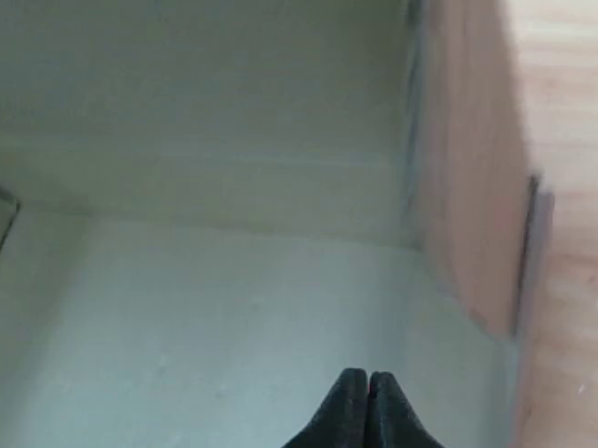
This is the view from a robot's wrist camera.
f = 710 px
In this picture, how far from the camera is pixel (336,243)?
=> 29.8 cm.
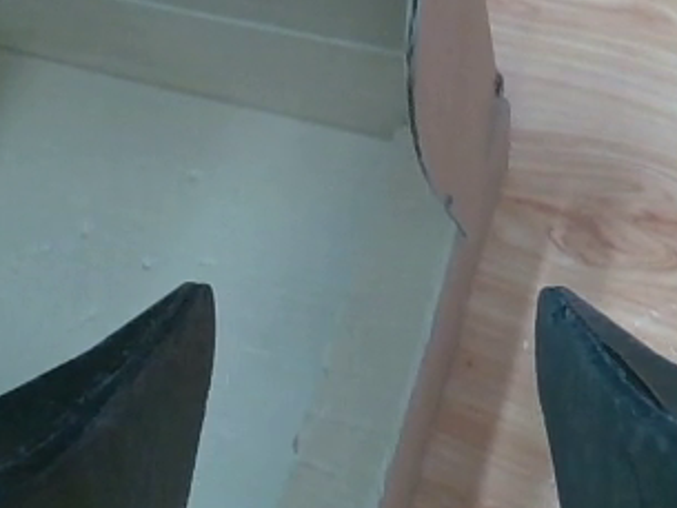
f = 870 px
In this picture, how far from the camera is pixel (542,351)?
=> 14.3 cm.
